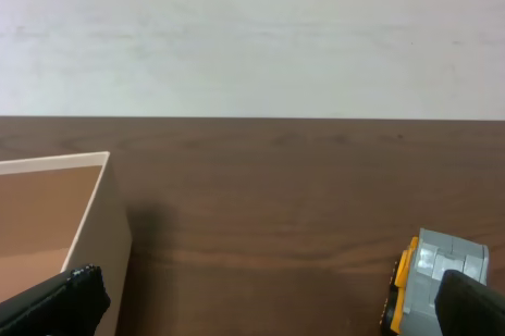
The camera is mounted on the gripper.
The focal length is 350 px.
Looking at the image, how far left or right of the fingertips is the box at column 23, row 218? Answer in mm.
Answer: Left 216 millimeters
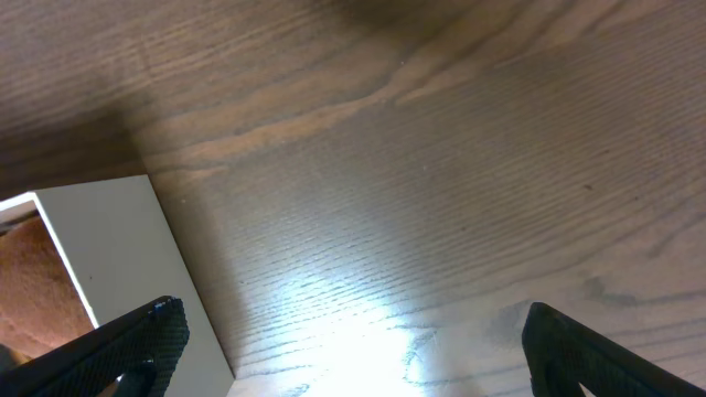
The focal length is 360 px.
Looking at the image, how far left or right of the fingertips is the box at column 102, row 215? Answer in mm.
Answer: Left 150 millimeters
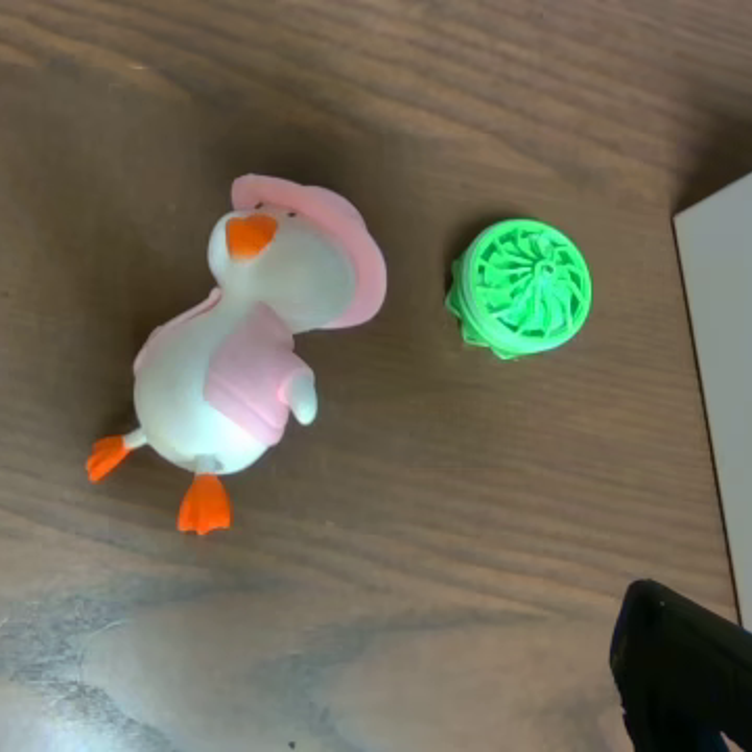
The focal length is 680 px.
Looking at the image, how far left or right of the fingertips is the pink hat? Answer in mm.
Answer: Right 15 millimeters
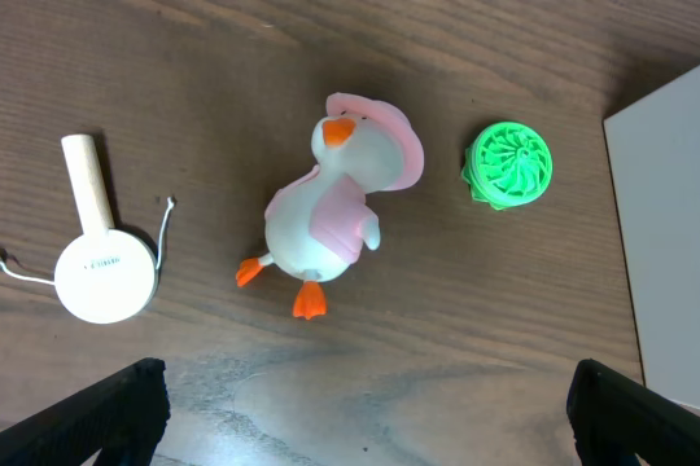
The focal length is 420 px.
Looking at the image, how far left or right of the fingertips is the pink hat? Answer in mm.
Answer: Left 10 millimeters
